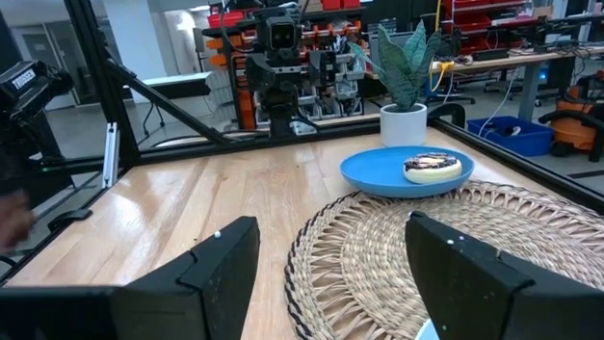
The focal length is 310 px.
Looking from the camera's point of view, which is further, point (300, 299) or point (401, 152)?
point (401, 152)

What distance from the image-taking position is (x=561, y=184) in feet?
1.39

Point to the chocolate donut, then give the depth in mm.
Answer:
[433, 167], 450 mm

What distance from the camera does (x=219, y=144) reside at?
750 millimetres

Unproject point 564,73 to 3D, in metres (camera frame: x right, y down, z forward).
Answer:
(2.923, -1.075, 3.449)

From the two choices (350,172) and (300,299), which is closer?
(300,299)

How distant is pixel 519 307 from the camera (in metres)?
0.06

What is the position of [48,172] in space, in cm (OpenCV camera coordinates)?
(-60.0, 0.7, 73.4)

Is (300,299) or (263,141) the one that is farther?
(263,141)

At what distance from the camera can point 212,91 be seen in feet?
9.65

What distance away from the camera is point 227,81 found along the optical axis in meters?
2.76

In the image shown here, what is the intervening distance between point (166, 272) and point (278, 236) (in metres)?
0.35

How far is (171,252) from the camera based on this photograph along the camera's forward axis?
395mm

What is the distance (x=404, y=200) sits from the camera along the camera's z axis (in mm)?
440

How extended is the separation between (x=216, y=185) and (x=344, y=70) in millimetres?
1856

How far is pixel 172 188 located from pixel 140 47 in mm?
4991

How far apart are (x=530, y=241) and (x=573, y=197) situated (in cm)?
13.1

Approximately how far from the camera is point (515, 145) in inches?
96.74
